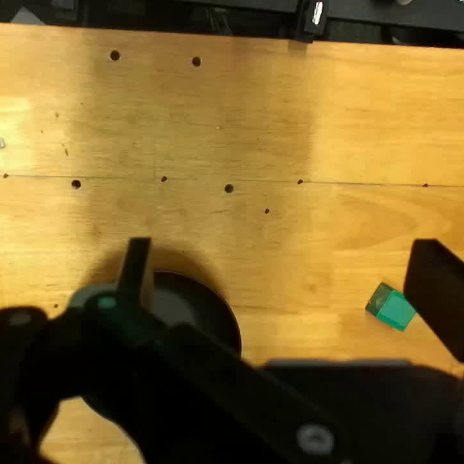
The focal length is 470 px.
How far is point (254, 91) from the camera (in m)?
0.489
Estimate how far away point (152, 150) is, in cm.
48.9
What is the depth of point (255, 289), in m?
0.528
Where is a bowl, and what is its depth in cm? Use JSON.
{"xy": [207, 309], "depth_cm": 51.2}
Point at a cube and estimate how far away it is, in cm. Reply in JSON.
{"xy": [391, 307], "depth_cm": 53.2}
